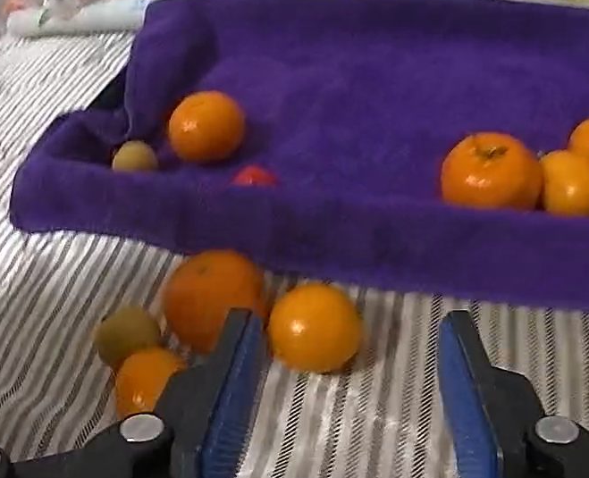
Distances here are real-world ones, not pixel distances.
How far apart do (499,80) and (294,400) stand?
232mm

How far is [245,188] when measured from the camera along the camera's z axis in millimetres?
232

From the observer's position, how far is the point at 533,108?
29.2cm

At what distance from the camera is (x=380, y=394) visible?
7.86 inches

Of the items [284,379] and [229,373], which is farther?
[284,379]

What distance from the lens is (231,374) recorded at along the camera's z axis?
97 millimetres

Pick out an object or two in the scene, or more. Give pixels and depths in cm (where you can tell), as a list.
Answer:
- small yellow-green fruit [135, 158]
- small red fruit [254, 175]: 25.4 cm
- purple towel [428, 76]: 32.9 cm

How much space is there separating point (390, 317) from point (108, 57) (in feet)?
1.104

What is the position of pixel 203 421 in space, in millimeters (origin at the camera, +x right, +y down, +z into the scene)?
(-15, 29, 83)

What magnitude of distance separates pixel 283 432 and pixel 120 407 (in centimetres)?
6.0

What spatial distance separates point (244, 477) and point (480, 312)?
0.114 m

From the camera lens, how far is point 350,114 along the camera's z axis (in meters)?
0.312

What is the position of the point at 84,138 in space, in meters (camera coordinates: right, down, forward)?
(-0.120, -0.054, 0.292)

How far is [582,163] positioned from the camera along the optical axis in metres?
0.217

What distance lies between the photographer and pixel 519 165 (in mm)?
212

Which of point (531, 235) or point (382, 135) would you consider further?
point (382, 135)

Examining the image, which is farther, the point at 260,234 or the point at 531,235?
the point at 260,234

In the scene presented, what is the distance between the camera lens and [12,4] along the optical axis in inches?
18.87
